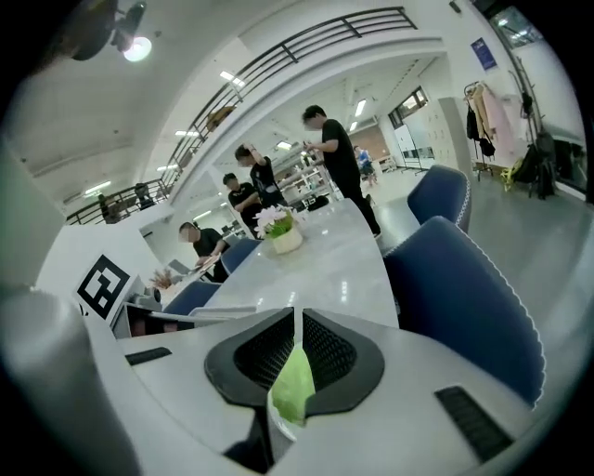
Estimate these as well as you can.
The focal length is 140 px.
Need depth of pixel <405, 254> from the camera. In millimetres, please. 255 millimetres.
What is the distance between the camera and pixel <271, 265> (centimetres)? 56.3 centimetres.
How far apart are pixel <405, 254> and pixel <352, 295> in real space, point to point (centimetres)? 14.4 centimetres.
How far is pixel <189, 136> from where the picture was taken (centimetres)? 252.2 centimetres.
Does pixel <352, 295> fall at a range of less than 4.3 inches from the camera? No.
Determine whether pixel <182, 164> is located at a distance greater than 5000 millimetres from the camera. No.
